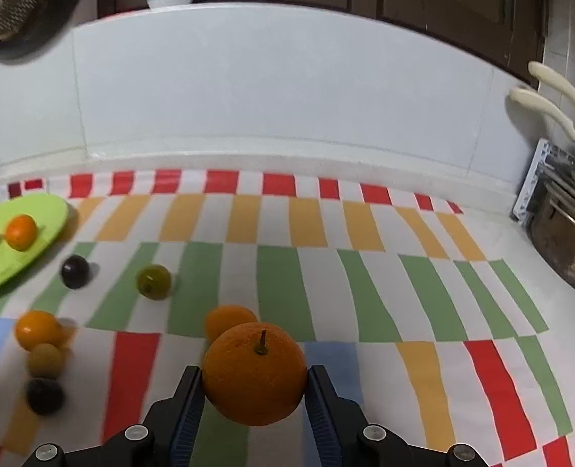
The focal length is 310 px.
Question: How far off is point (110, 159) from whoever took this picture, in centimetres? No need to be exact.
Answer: 38

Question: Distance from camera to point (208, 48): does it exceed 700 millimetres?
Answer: No

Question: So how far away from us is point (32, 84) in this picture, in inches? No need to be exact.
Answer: 12

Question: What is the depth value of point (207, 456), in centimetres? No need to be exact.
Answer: 13

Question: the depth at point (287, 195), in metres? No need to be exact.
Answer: 0.40

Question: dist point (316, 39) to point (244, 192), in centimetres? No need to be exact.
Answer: 22

